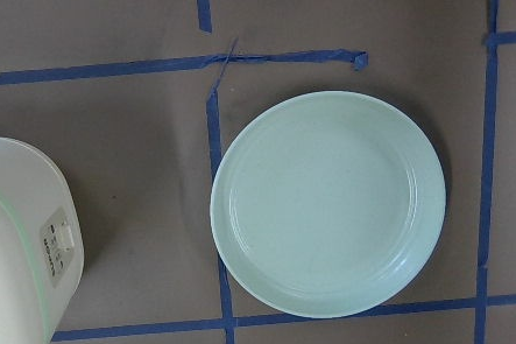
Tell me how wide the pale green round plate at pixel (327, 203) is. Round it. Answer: 20 cm
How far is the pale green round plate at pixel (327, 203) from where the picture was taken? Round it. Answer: 47 cm
